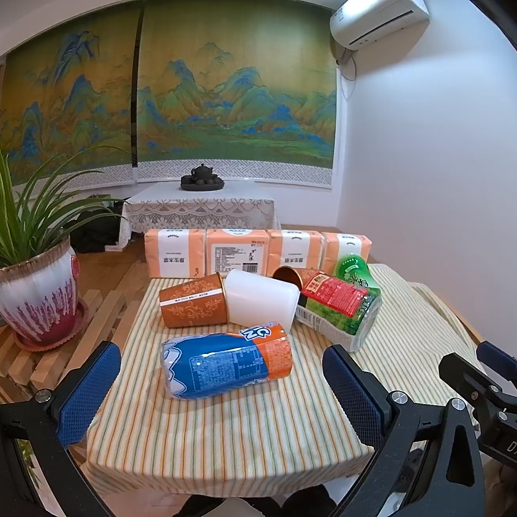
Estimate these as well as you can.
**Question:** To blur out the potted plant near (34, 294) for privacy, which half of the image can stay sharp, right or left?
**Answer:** right

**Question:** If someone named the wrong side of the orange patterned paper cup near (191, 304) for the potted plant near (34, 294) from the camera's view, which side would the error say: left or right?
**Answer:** right

